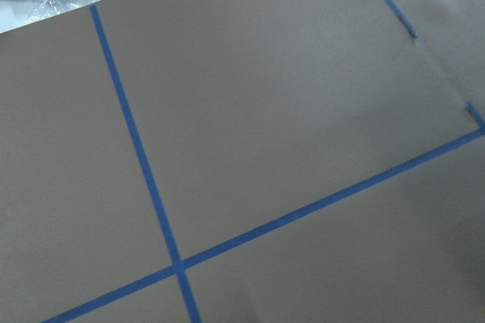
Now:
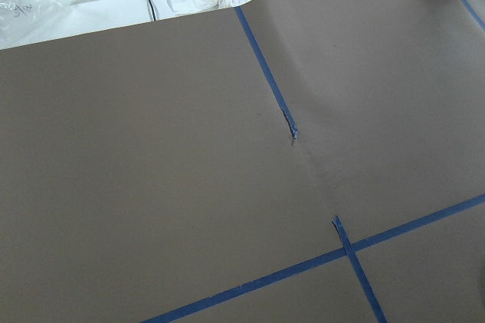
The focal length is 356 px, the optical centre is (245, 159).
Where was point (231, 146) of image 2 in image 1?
[356, 51]
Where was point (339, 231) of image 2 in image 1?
[474, 115]
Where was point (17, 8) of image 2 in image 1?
out of view
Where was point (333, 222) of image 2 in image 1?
[466, 108]
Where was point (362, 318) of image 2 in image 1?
out of view
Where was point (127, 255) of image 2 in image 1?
[284, 148]
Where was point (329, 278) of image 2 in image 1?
[473, 155]
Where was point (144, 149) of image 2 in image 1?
[277, 60]
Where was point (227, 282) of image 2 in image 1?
[379, 164]
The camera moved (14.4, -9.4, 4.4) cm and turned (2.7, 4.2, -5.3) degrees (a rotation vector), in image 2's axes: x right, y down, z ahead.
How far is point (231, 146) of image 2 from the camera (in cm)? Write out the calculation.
Same point in image 1: (356, 51)
Lens distortion: small
Without the rotation = (356, 51) rotated by (-2.7, -4.2, 5.3) degrees = (335, 80)
Shift in x = 335 − 231 = 104 px
Pixels from centre = 335 − 245 = 90 px
Depth = (focal length × move right − pixels from centre × move ahead) / shift = (356 × 14.4 − 90 × 4.4) / 104 = (5126.4 − 396) / 104 = 4730.4 / 104 = 45.5 cm
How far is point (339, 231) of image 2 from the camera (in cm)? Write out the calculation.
Same point in image 1: (474, 115)
Lens distortion: small
Without the rotation = (474, 115) rotated by (-2.7, -4.2, 5.3) degrees = (440, 153)
Shift in x = 440 − 339 = 101 px
Pixels from centre = 440 − 245 = 195 px
Depth = (focal length × move right − pixels from centre × move ahead) / shift = (356 × 14.4 − 195 × 4.4) / 101 = (5126.4 − 858) / 101 = 4268.4 / 101 = 42.3 cm
